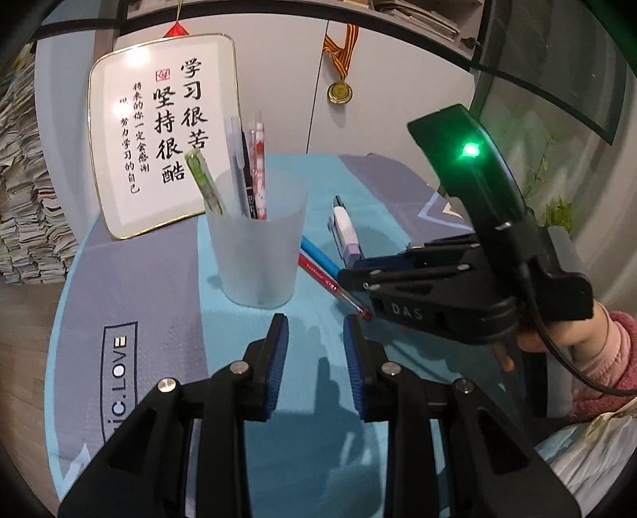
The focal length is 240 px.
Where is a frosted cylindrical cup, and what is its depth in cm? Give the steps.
Location: (255, 252)
Edge pixels: (209, 230), (300, 244)
Size in pixels = √((300 - 209)² + (244 - 230)²) = 92 px
Real size ≈ 6.3 cm
Depth = focal length × real size / size in pixels = 240 × 6.3 / 92 = 16.4 cm
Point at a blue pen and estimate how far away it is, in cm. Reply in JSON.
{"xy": [317, 256], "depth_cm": 24.3}
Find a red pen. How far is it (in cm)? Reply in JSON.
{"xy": [323, 279], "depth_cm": 22.8}
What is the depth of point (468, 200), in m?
0.084
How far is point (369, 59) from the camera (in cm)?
45.8
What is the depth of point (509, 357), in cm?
11.3
